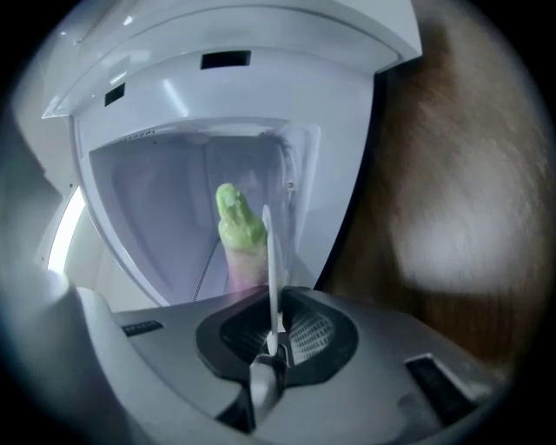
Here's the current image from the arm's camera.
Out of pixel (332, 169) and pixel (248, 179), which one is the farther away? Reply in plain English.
Farther: pixel (248, 179)
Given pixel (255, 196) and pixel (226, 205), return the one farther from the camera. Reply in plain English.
My answer is pixel (255, 196).
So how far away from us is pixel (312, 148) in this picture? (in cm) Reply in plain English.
7 cm from the camera.
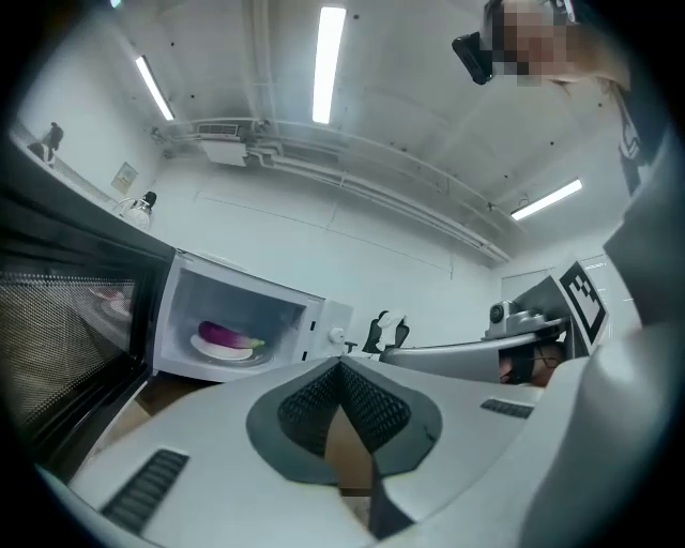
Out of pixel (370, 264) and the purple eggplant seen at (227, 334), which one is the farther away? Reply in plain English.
Farther: pixel (370, 264)
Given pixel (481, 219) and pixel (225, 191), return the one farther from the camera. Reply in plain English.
My answer is pixel (481, 219).
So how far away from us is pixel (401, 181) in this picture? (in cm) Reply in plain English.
254 cm from the camera.
